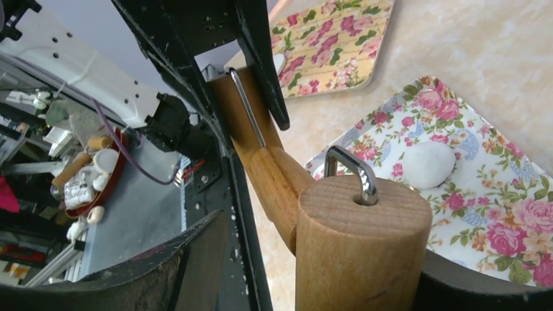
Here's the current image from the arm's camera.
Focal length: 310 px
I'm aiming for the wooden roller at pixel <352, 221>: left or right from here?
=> right
